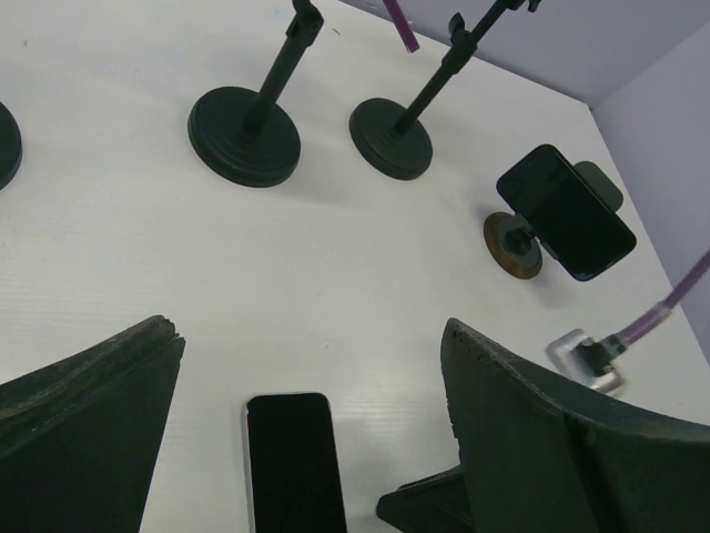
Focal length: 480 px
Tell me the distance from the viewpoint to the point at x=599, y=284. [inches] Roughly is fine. Roughly 27 inches.
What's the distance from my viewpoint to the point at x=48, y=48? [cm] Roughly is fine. 40 centimeters or so.
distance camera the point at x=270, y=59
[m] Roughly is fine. Depth: 0.54 meters.
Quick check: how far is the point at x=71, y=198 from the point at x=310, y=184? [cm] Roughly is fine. That's roughly 22 centimeters.
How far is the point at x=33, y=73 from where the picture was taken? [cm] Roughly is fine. Approximately 38 centimeters.
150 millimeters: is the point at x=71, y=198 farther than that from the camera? Yes
